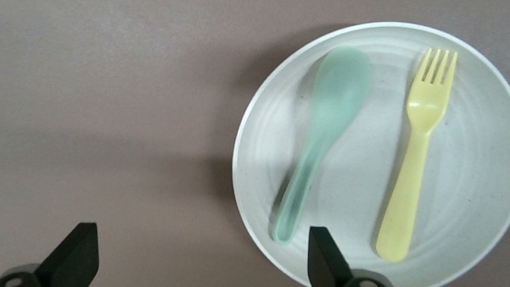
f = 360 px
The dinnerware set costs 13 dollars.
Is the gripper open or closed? Open
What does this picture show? A pale green spoon and a pale yellow fork lie on a round white plate on a brownish-grey surface, with black gripper fingers at the bottom edge.
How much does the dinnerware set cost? The dinnerware set costs 13 dollars.
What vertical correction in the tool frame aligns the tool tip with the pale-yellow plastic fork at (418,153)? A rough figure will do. 1 inch up
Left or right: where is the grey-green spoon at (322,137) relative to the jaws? right
